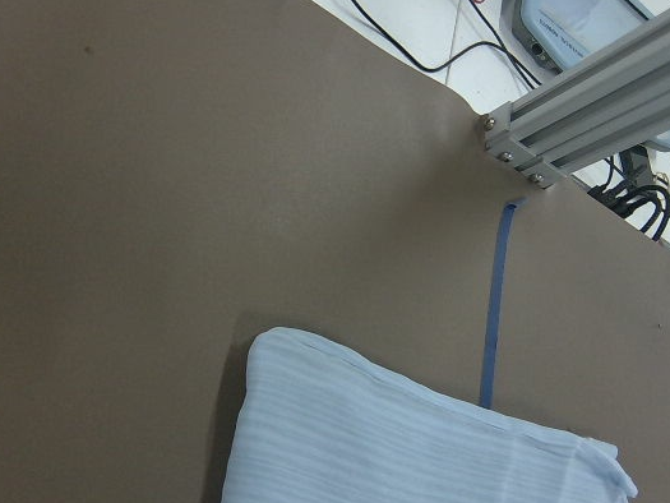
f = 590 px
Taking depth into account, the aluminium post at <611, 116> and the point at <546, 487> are 23.1 centimeters apart.
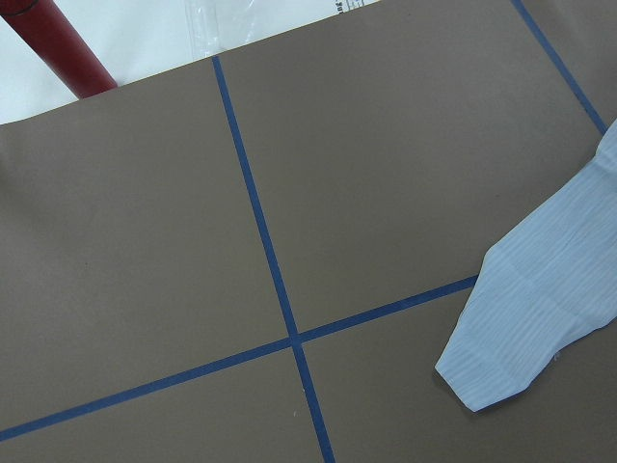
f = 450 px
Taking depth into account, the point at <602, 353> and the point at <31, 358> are 58.9 centimeters apart.
